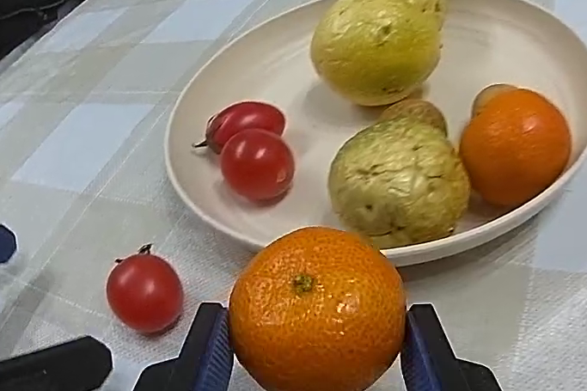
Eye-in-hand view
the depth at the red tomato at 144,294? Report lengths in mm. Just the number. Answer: 177
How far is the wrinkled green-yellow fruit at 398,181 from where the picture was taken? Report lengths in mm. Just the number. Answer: 156
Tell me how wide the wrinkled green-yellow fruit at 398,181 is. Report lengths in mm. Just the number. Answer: 44
